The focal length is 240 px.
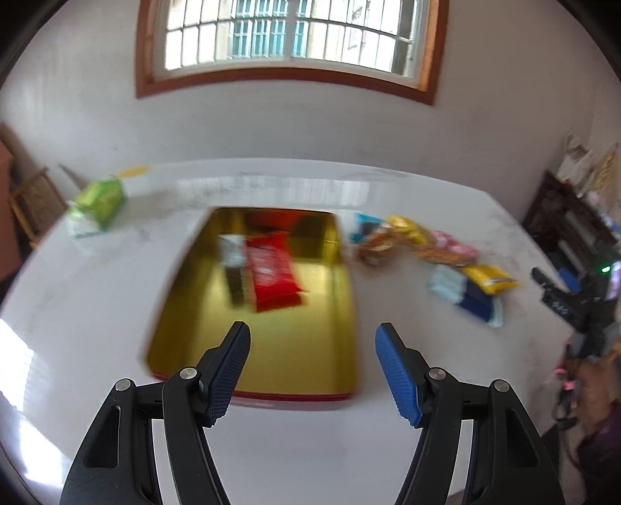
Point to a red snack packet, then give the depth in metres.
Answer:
(274, 272), 0.277 metres

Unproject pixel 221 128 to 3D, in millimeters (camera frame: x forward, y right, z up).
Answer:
(961, -435, 648)

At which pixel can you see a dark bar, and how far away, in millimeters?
(235, 268), 250 millimeters

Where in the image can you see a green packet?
(97,202)

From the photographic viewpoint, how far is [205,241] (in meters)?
0.290

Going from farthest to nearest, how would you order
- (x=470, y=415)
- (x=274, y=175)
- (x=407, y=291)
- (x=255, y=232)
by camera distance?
(x=274, y=175), (x=255, y=232), (x=407, y=291), (x=470, y=415)

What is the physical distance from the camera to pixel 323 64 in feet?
2.797

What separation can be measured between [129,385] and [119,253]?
1.135 feet

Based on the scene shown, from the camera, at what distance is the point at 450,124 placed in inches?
39.96

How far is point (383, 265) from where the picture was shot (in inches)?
12.86

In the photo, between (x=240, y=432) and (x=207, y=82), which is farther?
(x=207, y=82)

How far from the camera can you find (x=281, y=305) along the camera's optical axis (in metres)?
0.263

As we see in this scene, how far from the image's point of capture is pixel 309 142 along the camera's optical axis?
107.4 cm

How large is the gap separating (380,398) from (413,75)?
1439mm

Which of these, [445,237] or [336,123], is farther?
[336,123]

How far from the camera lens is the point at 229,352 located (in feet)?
0.271

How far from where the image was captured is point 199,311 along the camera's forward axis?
9.54 inches

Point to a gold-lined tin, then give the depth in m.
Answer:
(311, 350), 0.226 m

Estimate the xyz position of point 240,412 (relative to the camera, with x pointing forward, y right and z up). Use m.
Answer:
(0.172, -0.061, -0.130)

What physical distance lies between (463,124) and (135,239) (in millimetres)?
1565

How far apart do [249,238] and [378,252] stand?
0.178 m
